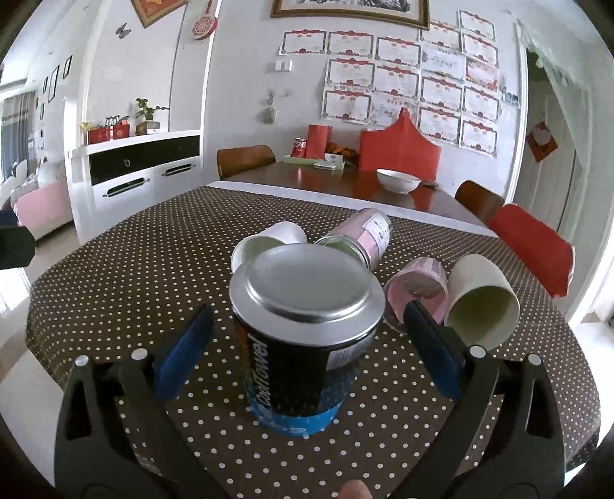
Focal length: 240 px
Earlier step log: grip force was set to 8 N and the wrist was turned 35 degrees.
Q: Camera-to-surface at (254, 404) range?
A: 10.8 centimeters
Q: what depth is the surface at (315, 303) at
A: 7.8 centimeters
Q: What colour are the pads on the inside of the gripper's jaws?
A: Dark blue
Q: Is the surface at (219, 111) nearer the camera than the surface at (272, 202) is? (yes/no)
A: no
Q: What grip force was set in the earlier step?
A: The grip force was set to 8 N.
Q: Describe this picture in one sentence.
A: A gripper with two dark jaws reaches toward a can standing on a table with a dotted cover, with several cups and another can behind it and rows of certificates on the far wall.
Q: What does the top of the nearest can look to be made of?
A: Metal
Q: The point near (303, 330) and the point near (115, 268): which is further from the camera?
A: the point near (115, 268)
